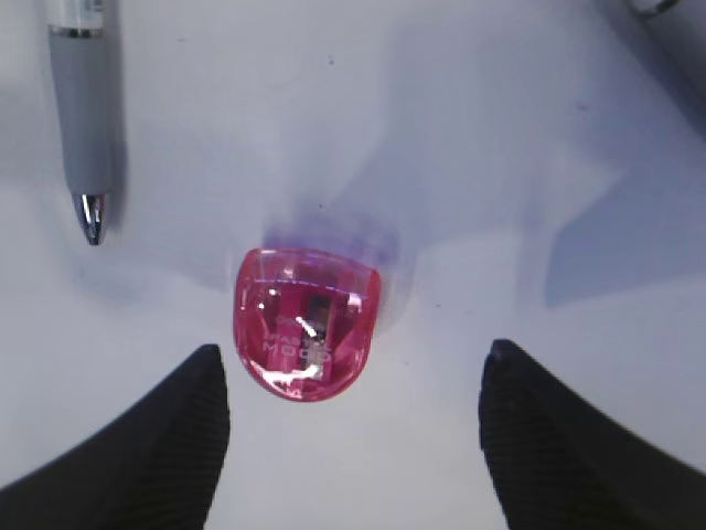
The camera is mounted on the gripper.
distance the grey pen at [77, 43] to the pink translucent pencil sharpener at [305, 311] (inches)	3
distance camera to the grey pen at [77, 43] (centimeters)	13
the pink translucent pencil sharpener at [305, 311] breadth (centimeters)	4
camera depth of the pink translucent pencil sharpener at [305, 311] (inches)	5
